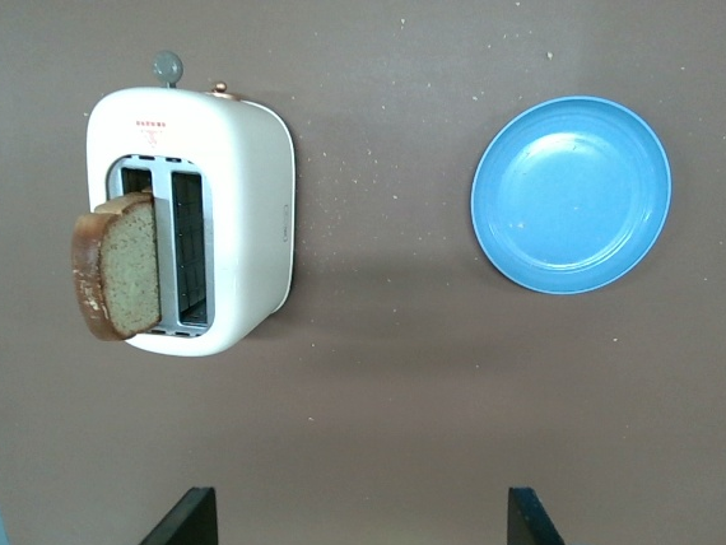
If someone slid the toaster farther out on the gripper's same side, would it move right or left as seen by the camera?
Left
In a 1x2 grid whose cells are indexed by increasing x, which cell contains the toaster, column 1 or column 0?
Column 0
